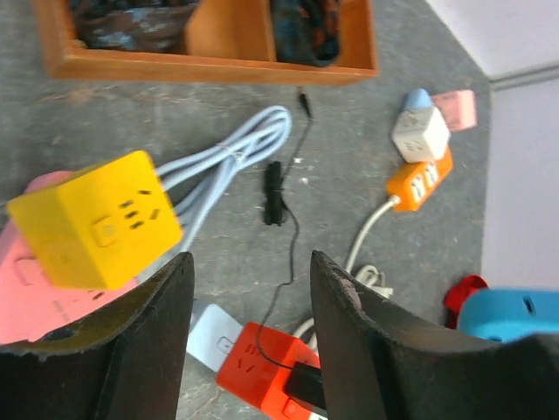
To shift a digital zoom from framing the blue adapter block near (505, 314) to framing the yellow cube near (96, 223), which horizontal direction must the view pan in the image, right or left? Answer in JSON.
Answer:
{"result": "left"}
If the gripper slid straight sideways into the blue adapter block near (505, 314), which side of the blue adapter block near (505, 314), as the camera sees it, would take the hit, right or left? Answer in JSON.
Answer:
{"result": "left"}
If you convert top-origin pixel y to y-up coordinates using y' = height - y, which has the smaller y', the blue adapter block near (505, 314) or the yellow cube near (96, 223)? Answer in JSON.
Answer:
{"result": "the blue adapter block"}
